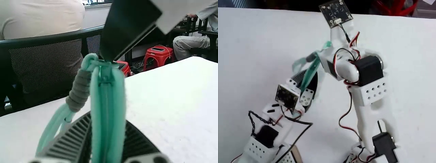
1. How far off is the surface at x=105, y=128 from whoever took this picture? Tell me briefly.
It's 9.8 cm away.
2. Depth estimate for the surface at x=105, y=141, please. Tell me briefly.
Approximately 9.7 cm.
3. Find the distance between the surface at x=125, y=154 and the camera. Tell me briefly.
Depth: 9.2 cm.
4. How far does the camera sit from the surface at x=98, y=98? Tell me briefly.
Somewhere near 10.2 cm.
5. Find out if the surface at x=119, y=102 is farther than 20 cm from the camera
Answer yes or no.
no
